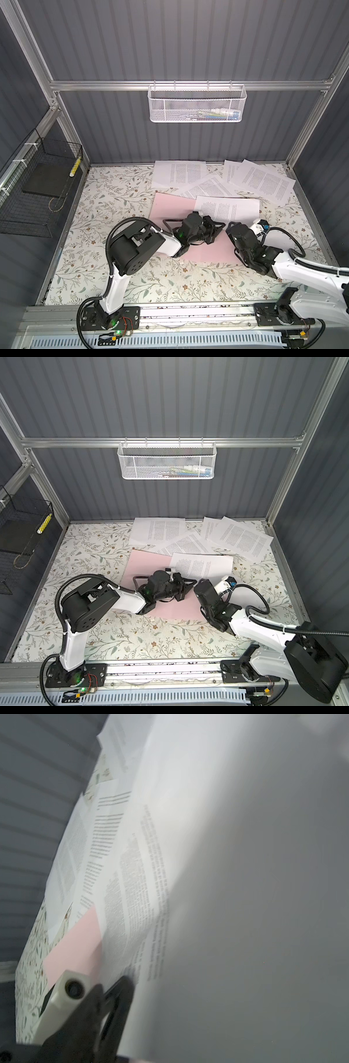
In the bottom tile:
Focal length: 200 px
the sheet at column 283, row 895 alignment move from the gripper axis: right by 3 inches; up by 1 inch
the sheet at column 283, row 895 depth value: 5 inches
